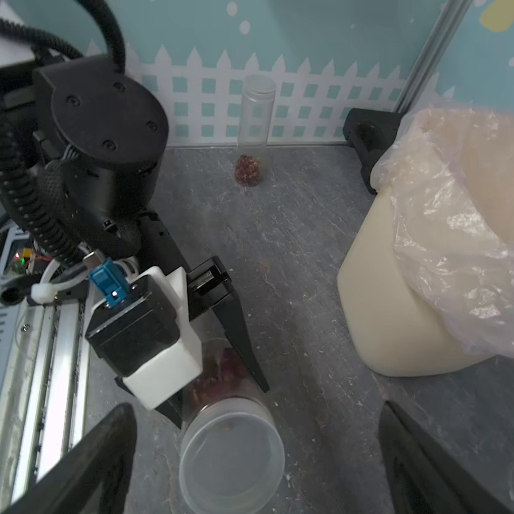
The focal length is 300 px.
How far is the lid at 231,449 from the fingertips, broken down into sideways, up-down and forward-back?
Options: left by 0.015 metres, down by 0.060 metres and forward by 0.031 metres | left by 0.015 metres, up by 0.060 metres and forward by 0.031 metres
left by 0.015 metres, down by 0.060 metres and forward by 0.031 metres
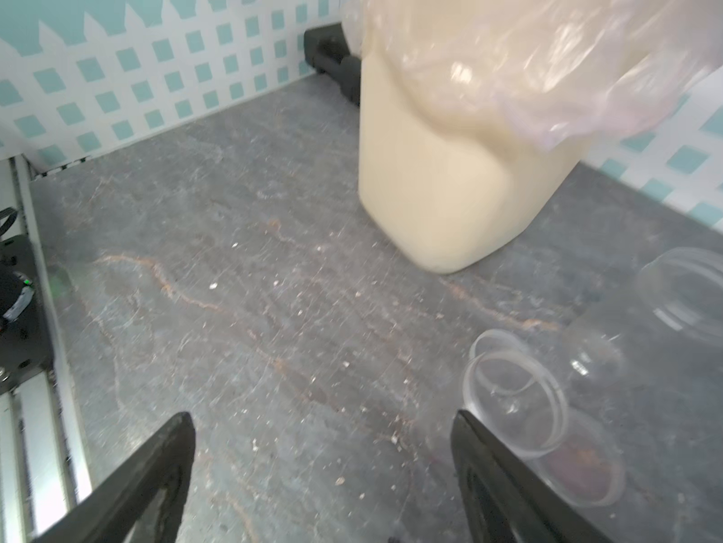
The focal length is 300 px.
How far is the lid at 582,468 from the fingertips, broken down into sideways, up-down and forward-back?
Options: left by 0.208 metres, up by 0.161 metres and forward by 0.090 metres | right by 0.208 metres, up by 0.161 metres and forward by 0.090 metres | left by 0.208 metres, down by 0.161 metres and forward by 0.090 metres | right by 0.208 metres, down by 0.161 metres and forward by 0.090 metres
right by 0.208 metres, down by 0.161 metres and forward by 0.090 metres
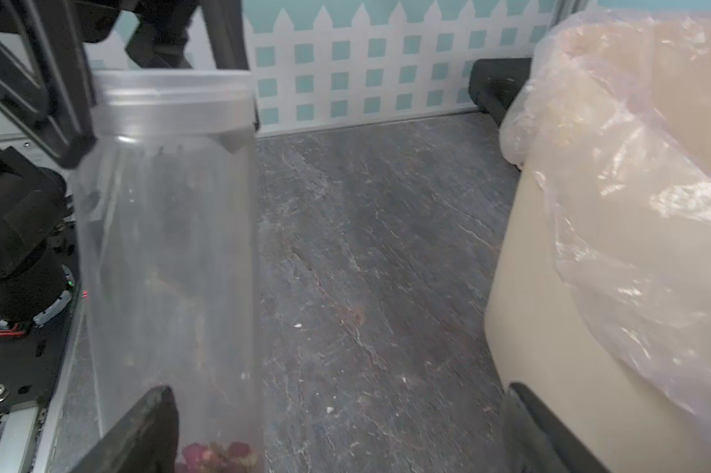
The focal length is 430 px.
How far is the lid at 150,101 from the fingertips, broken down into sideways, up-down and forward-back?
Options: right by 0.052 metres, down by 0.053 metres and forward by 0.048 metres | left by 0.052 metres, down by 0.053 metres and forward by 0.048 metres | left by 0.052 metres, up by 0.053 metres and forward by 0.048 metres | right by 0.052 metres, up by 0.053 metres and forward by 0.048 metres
left by 0.052 metres, up by 0.053 metres and forward by 0.048 metres
